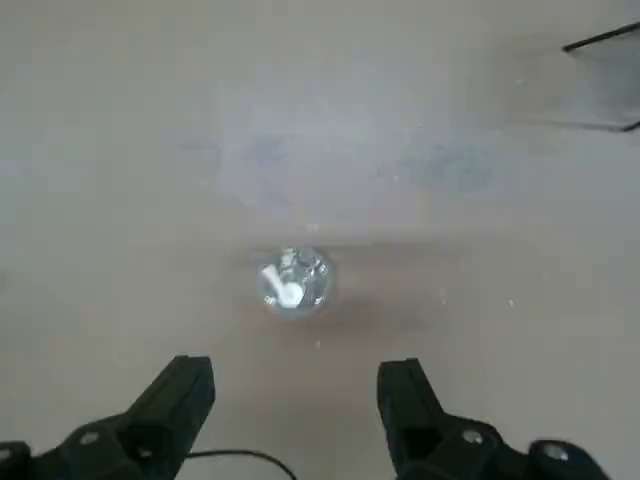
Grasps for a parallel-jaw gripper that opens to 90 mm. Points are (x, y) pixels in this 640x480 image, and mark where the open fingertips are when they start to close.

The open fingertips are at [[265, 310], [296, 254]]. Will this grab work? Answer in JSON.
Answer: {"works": true}

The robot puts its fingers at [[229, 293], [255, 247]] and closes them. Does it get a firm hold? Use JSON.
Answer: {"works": false, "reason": "misses"}

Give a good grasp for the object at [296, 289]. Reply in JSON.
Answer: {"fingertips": [[270, 307], [296, 261]]}

